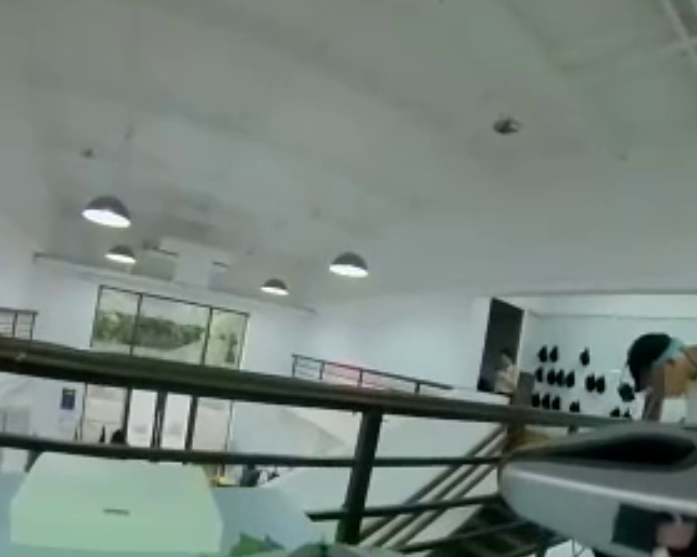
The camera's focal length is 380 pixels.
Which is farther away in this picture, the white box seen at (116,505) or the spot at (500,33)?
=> spot at (500,33)
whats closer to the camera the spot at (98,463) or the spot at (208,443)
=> spot at (98,463)
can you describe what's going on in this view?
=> it's a tilted view of a bright, high-ceilinged room with white walls, seen past a dark railing. dome-shaped lamps hang from the ceiling and there are big windows at the back. on the right, someone in a dark cap is leaning over near a big grey object.
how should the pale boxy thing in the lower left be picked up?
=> grip it gently by opposite sides
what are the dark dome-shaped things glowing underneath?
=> they're pendant lamps hanging from the ceiling.
